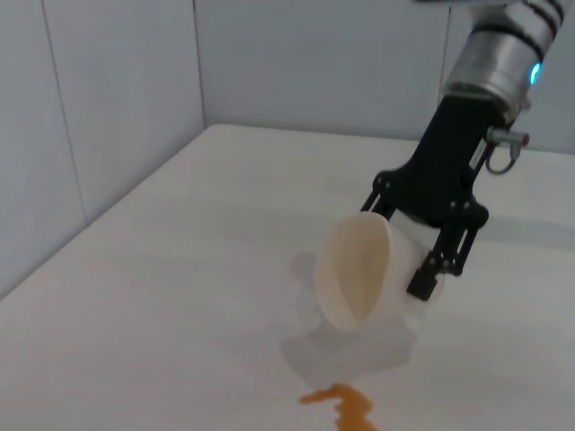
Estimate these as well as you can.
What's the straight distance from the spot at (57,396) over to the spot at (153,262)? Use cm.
18.3 cm.
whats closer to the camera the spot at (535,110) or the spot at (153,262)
The spot at (153,262).
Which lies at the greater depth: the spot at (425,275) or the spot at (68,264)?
The spot at (68,264).
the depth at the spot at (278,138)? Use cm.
89.4 cm.
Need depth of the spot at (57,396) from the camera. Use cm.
40.3 cm.
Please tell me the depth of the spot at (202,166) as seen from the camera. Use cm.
78.4 cm.
